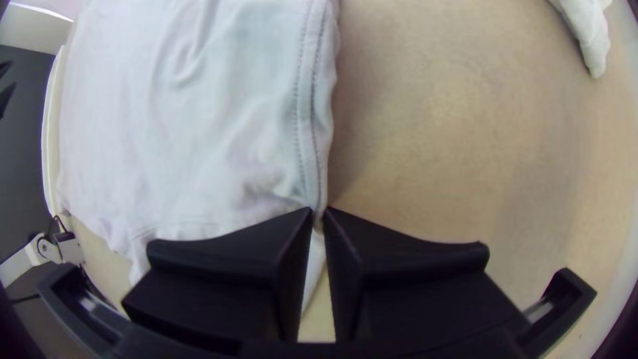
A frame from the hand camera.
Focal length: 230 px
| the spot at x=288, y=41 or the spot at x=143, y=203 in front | spot at x=288, y=41 |
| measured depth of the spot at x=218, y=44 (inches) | 5.2 |
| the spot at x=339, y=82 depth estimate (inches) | 4.6 |
